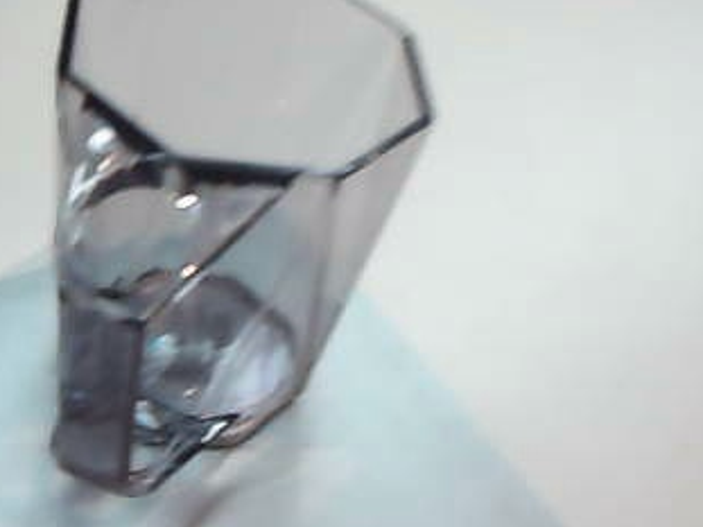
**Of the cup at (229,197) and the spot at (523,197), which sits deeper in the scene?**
spot at (523,197)

